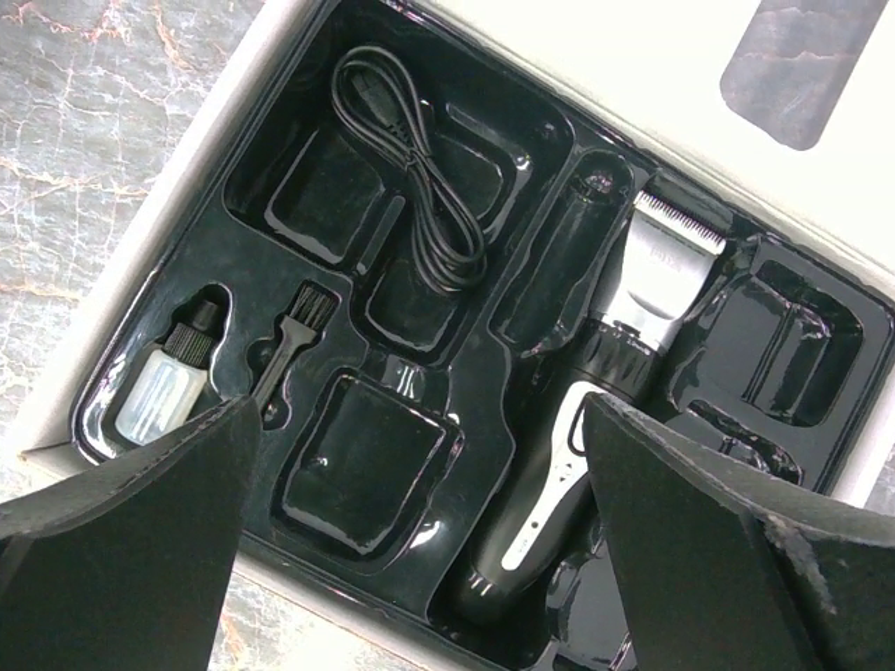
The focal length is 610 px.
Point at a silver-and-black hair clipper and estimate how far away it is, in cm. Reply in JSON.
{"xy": [666, 250], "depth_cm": 23.6}
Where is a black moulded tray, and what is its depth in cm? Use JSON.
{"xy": [397, 411], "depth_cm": 22.1}
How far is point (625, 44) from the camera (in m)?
0.22
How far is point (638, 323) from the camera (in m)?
0.23
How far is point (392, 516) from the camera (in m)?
0.22
